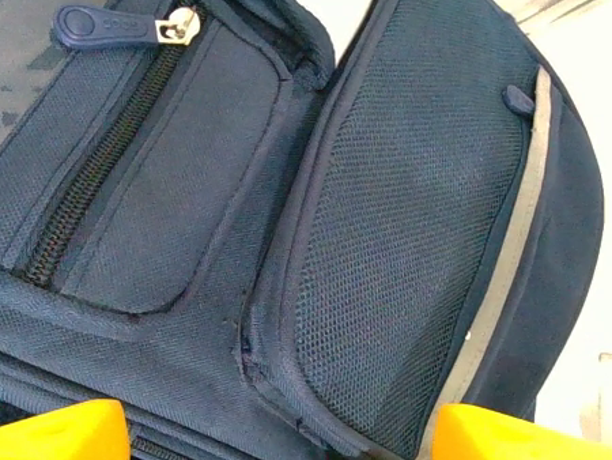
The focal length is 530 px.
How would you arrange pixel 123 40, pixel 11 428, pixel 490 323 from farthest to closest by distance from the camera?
pixel 490 323 → pixel 123 40 → pixel 11 428

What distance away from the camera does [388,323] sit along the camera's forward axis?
0.193 m

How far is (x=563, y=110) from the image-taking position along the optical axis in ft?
0.973

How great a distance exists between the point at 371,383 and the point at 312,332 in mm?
32

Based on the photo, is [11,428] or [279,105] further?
[279,105]

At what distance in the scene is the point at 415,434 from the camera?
0.194 metres

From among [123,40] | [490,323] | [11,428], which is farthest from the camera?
[490,323]

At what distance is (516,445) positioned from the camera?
0.075 meters

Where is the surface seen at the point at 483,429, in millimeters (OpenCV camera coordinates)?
(26, 30, 79)

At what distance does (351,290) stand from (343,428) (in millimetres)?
46

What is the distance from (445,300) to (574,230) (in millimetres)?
109

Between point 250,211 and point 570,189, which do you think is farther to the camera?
point 570,189

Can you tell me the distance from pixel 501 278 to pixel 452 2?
0.131 meters

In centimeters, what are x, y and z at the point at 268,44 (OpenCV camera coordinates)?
(-1.4, -6.8, 19.9)

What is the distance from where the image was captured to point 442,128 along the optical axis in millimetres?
233

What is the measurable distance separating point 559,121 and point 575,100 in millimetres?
438

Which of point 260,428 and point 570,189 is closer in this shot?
point 260,428

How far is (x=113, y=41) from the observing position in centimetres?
16.1

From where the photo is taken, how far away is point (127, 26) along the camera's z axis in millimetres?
164

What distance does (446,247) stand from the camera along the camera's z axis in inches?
8.69

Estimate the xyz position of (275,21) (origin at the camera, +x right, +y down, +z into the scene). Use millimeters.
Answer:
(-11, -75, 196)

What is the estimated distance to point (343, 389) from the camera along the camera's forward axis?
17.5 centimetres

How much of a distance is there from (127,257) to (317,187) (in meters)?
0.069
